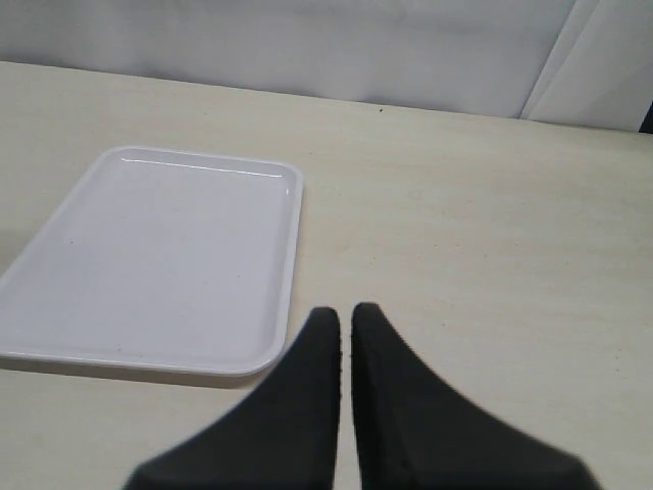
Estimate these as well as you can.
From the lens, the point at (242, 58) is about 0.650 meters away.
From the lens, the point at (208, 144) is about 0.542 meters away.
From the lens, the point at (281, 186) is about 0.489 meters away.
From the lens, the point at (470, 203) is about 0.506 meters away.
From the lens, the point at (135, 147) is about 0.496 meters away.
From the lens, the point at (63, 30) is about 0.638 meters away.
